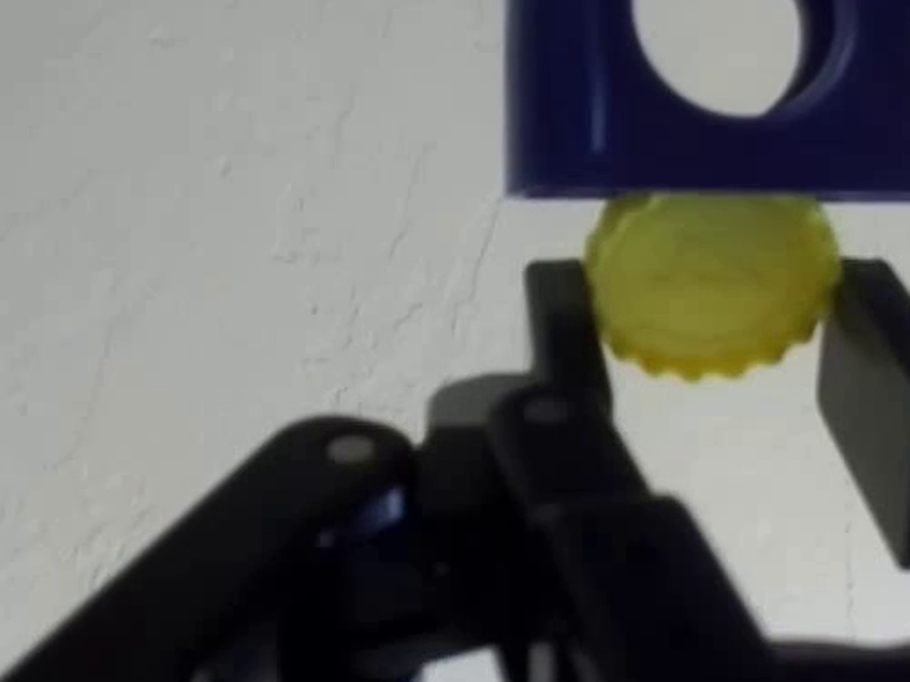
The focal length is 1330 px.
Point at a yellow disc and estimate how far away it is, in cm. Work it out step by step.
Location: (712, 266)
Opposite edges: (590, 286), (834, 286)
Apparent span = 834 − 590 = 244 px
Physical span ≈ 3.0 cm
Distance from the camera = focal length × physical span / apparent span = 1330 × 3.0 / 244 = 16.4 cm
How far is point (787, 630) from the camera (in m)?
0.425
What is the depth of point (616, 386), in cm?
37.9
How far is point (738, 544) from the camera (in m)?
0.411
